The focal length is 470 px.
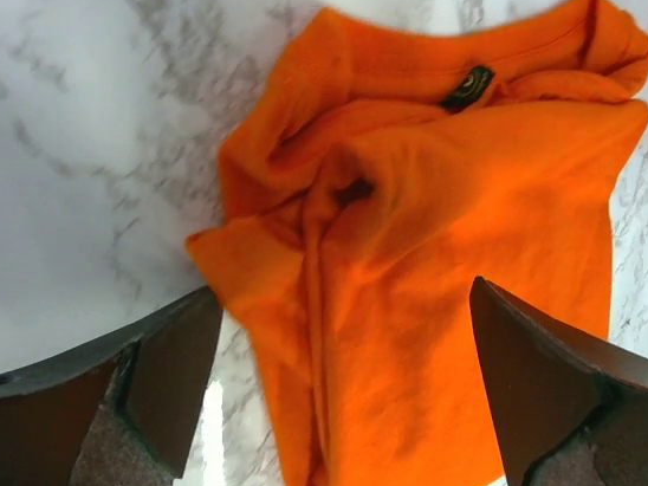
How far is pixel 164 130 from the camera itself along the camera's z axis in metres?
0.127

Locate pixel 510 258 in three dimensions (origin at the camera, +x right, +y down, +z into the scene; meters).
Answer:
(0.078, 0.006, 0.190)

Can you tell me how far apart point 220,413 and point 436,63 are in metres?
0.150

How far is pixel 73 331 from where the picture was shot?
136 mm

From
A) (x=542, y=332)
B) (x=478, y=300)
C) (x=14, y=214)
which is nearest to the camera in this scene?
(x=542, y=332)

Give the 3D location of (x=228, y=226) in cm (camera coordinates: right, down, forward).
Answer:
(-2.7, -0.5, 13.5)

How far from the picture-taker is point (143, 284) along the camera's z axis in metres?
0.141

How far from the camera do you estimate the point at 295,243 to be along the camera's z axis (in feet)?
0.463

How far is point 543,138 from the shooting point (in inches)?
6.30

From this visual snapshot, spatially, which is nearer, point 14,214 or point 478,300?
point 14,214

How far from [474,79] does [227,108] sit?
89 millimetres

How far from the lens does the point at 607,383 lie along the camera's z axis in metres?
0.070

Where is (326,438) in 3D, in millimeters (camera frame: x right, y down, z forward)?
(1, 69, 164)

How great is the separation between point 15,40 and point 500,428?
14.7cm

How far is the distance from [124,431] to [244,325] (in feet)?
0.204

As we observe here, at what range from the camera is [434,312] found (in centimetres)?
16.9

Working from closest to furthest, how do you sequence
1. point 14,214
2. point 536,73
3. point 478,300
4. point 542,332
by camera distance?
point 542,332 < point 14,214 < point 478,300 < point 536,73

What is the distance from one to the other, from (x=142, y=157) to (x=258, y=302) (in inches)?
2.10

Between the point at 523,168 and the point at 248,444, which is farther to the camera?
the point at 248,444

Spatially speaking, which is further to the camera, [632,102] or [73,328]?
[632,102]

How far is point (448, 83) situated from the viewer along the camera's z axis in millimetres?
161

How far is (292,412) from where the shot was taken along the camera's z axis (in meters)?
0.180

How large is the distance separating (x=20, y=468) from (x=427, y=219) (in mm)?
111
